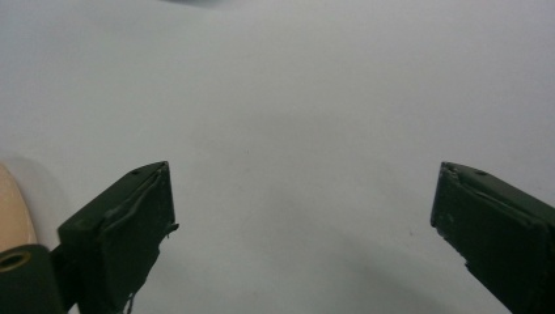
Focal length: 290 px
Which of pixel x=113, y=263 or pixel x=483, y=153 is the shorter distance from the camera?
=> pixel x=113, y=263
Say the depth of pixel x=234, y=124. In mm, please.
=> 170 millimetres
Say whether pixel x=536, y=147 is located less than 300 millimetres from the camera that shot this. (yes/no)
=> yes
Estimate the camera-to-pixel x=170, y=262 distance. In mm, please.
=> 125 millimetres
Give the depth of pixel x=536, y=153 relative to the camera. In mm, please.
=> 152 millimetres
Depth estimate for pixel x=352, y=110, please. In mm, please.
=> 174 millimetres
